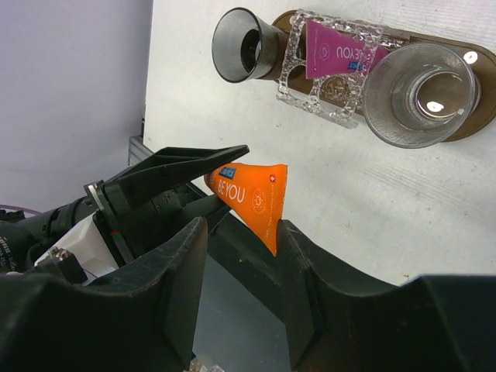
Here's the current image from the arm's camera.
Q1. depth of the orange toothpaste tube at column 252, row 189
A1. The camera sees the orange toothpaste tube at column 252, row 189 at a depth of 17.9 centimetres.

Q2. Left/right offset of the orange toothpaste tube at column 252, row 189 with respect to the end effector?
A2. The lateral shift required before the jaws line up with the orange toothpaste tube at column 252, row 189 is 0.6 centimetres to the right.

